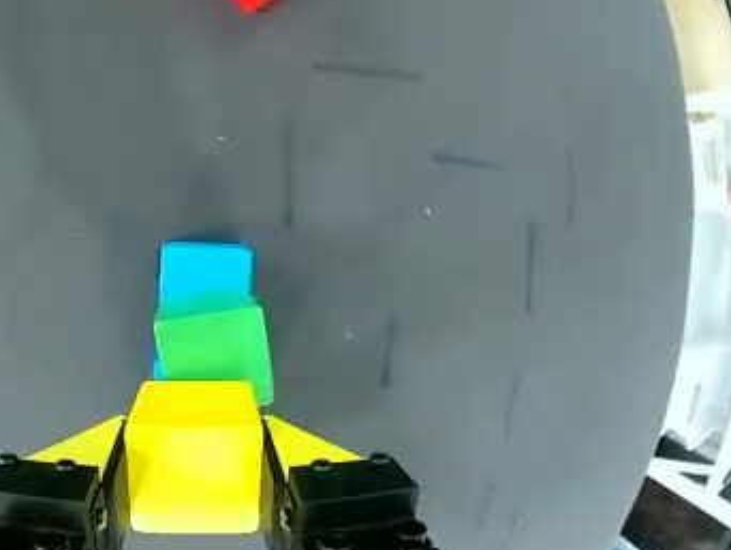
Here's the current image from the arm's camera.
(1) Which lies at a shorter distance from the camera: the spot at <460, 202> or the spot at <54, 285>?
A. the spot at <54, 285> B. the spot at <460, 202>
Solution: A. the spot at <54, 285>
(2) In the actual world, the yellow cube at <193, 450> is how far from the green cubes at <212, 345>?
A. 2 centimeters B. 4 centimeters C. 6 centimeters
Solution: B. 4 centimeters
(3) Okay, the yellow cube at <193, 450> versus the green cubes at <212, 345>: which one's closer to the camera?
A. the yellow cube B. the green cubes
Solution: A. the yellow cube
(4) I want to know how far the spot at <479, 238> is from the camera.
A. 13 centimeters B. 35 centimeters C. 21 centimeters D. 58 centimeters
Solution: C. 21 centimeters
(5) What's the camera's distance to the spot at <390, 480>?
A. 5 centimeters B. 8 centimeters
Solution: B. 8 centimeters
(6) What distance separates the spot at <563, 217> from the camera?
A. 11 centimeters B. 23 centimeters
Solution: B. 23 centimeters
